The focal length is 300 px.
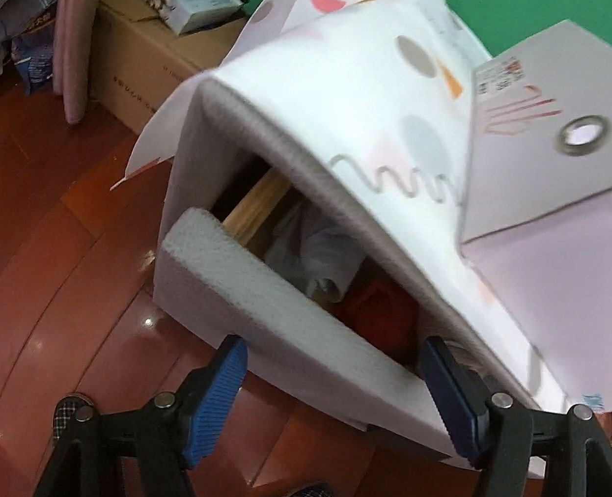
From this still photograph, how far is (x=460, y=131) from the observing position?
0.139 meters

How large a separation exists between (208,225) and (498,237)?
0.099 meters

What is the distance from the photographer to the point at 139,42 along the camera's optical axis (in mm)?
305

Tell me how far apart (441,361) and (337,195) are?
6.1cm

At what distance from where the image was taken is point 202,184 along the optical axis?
128 millimetres

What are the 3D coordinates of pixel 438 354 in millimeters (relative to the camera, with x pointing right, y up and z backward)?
(43, -35, -87)

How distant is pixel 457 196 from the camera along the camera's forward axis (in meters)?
0.116

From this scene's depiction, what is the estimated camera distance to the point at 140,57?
32.8 cm

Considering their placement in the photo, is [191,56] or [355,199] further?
[191,56]

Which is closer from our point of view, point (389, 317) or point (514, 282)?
point (514, 282)

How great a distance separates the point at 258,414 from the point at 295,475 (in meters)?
0.161

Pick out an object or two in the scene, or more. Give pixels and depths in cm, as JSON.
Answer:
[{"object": "small grey cabinet", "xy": [238, 124], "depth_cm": 7.9}]

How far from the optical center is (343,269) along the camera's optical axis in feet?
0.635

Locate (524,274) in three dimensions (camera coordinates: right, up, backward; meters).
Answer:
(0.087, -0.010, -0.097)

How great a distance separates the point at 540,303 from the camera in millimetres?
104

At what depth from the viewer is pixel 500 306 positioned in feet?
0.380

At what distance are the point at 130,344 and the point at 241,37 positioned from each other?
18.01 inches

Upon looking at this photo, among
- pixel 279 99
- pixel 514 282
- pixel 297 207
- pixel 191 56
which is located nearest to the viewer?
pixel 279 99
